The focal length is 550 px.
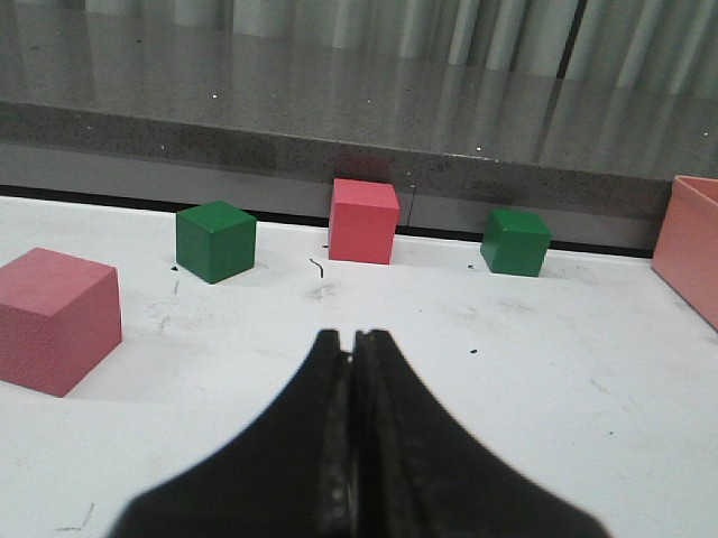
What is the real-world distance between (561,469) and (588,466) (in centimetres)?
1.9

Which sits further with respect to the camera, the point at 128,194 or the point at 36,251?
the point at 128,194

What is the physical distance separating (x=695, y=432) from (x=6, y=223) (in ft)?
1.905

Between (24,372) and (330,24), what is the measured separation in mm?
928

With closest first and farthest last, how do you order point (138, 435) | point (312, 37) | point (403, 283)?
1. point (138, 435)
2. point (403, 283)
3. point (312, 37)

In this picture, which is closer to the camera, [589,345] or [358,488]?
[358,488]

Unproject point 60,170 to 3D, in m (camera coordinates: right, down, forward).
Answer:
(-0.297, -0.073, 0.549)

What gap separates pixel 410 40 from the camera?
43.30 inches

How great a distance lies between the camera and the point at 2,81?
0.565 metres

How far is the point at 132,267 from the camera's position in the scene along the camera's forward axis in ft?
1.523

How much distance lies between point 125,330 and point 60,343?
74 mm

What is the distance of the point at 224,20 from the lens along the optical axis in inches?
43.52

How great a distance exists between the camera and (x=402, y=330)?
438mm

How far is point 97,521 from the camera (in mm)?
263

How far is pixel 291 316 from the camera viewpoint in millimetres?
434

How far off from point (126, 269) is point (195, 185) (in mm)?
133

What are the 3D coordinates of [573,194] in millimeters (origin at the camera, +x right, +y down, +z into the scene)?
(224, -52, 578)

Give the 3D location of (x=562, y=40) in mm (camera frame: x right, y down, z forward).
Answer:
(410, -412, 1122)

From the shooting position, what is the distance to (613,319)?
1.620ft

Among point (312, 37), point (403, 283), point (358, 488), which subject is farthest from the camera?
point (312, 37)

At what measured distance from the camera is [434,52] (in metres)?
1.144

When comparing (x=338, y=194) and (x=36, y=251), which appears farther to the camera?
(x=338, y=194)

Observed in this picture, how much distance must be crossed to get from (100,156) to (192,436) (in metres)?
0.338
